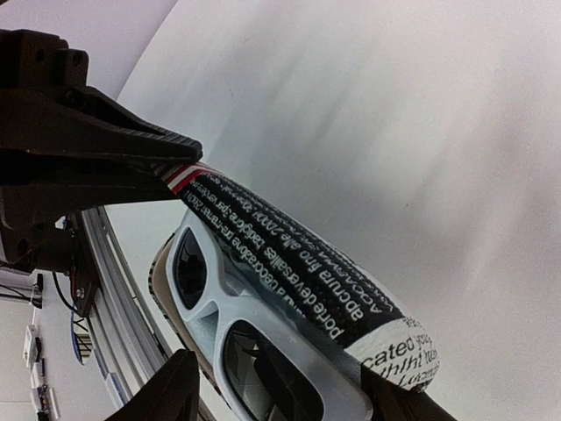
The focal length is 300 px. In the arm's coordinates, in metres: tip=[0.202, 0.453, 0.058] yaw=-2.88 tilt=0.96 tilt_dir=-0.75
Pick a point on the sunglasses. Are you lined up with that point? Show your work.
Sunglasses: pixel (263, 306)
Where the gripper would land if lowered vertically: (272, 364)
Gap right in the image ≈ 0.003 m
Gap up in the image ≈ 0.021 m
Image right, in the arm's axes = (cos(yaw), sin(yaw)) = (cos(-2.88), sin(-2.88)) = (-0.966, -0.259)
Image up, in the arm's axes = (-sin(yaw), cos(yaw)) = (0.259, -0.966)
Move = gap right × image right + gap up × image up = 0.003 × (-0.966, -0.259) + 0.021 × (0.259, -0.966) = (0.003, -0.021) m
Goal = tip + move = (0.202, 0.453) + (0.003, -0.021) = (0.205, 0.432) m
Length of the move = √(0.003² + (-0.021)²) = 0.021 m
Lined up (within 0.02 m)? 0.021 ≥ 0.02, so no
